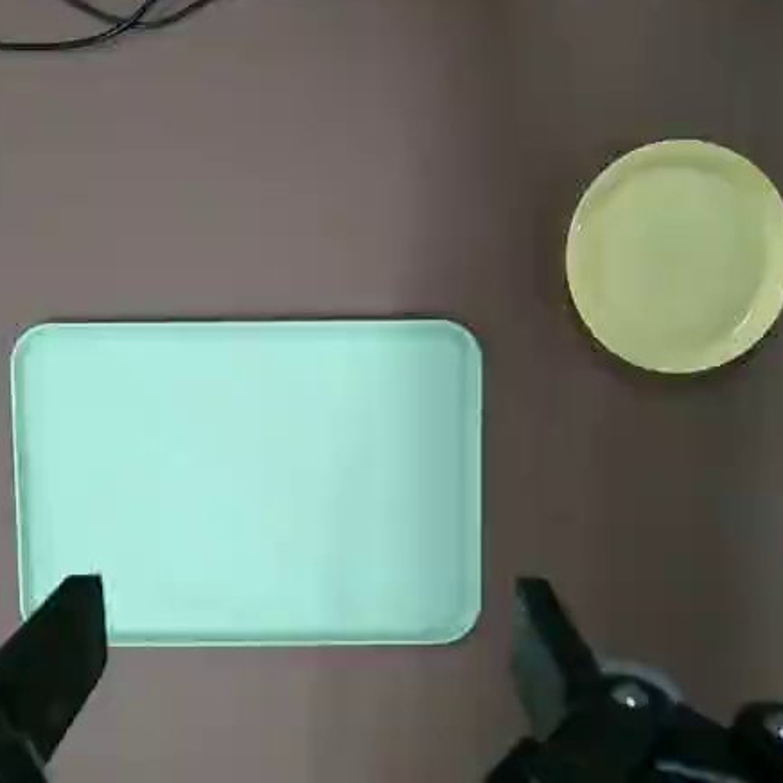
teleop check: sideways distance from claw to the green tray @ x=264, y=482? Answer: 6.9 cm to the left.
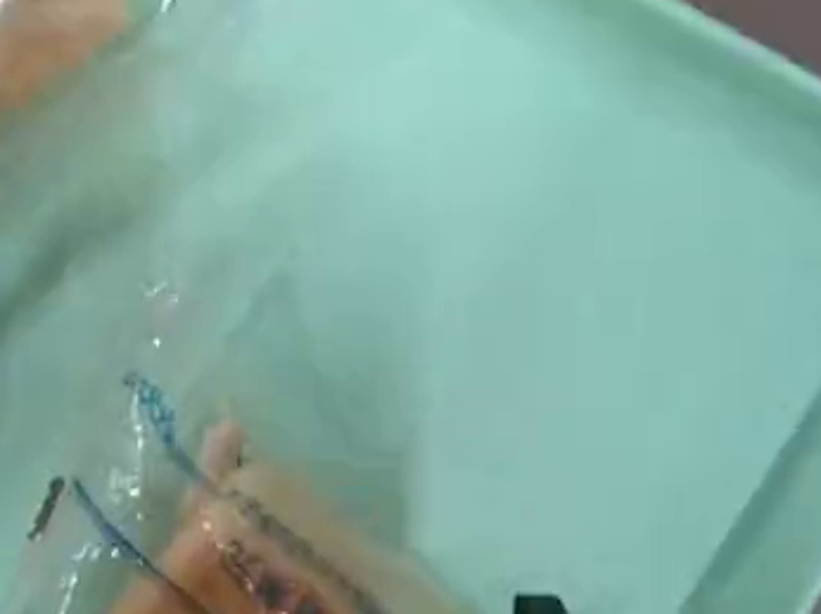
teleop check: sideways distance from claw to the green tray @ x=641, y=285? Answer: 6.9 cm to the right.
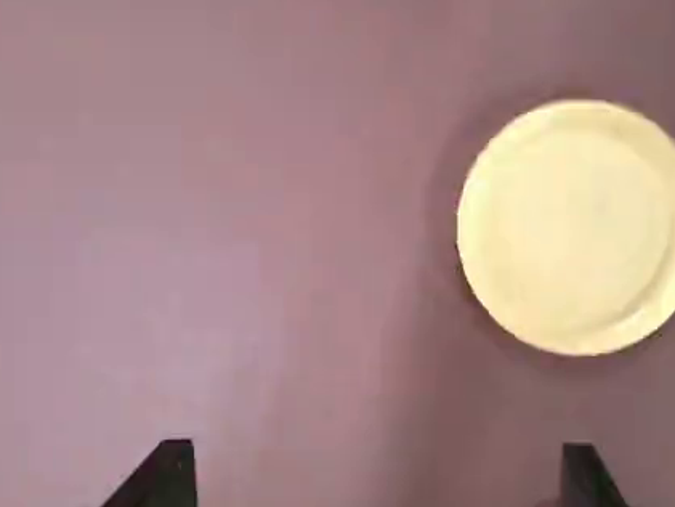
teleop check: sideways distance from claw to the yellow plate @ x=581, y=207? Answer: 12.9 cm to the right.
